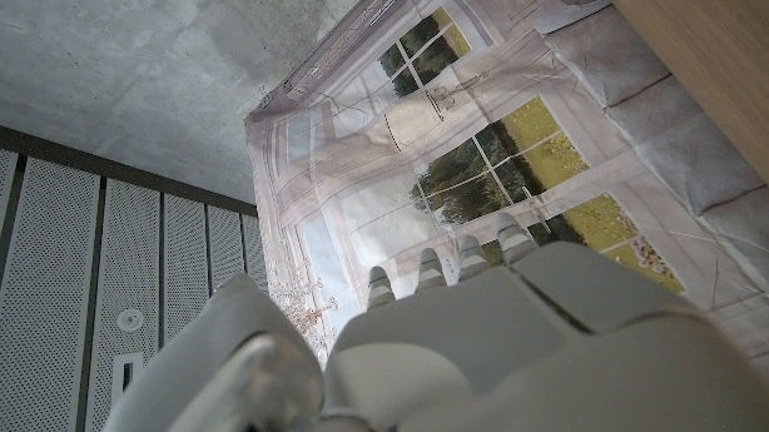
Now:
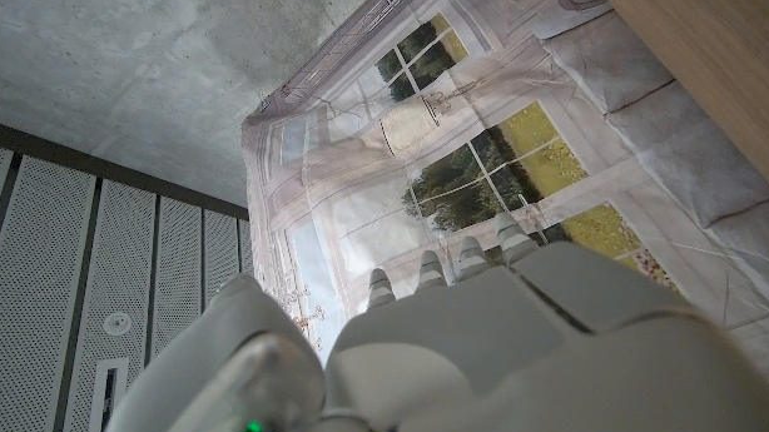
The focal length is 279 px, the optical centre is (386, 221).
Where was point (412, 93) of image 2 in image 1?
[416, 88]
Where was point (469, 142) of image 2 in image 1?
[473, 136]
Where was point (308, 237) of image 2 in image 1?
[319, 232]
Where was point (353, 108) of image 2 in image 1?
[358, 103]
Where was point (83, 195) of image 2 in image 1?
[89, 195]
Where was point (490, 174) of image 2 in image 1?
[494, 168]
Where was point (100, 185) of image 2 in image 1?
[105, 185]
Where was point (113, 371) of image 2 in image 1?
[129, 365]
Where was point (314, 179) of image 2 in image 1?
[323, 176]
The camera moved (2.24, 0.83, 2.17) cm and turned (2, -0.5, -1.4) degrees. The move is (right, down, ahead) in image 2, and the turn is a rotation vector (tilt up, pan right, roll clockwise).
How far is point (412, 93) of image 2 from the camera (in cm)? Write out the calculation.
Same point in image 1: (416, 88)
Lens distortion: small, but non-square pixels can throw off triangulation
Depth by eye ≈ 64.0 cm
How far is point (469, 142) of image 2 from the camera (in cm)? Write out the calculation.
Same point in image 1: (473, 136)
Lens distortion: small
With the camera's turn undone = (473, 136) rotated by (-2, 0.5, 1.4) degrees = (477, 148)
Shift in x = 477 − 469 = 8 px, too small to triangulate
Depth by eye ≈ 51.9 cm
